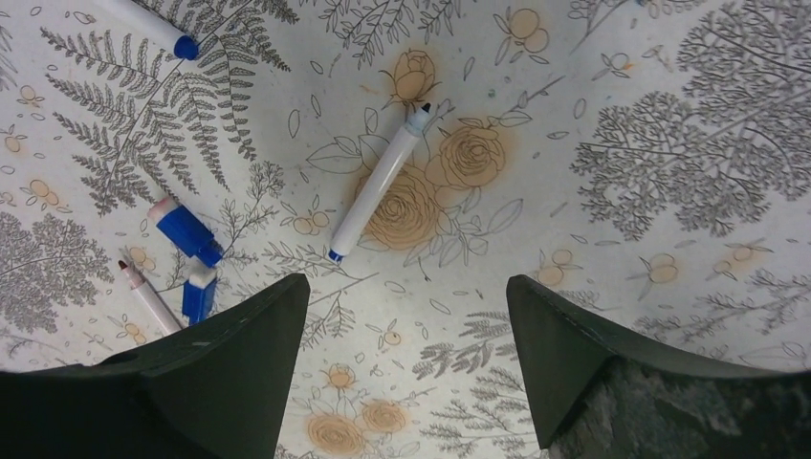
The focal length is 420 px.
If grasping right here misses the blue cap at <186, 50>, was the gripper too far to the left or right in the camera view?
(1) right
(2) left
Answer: (1) right
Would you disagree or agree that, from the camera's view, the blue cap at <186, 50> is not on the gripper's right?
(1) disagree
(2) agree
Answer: (2) agree
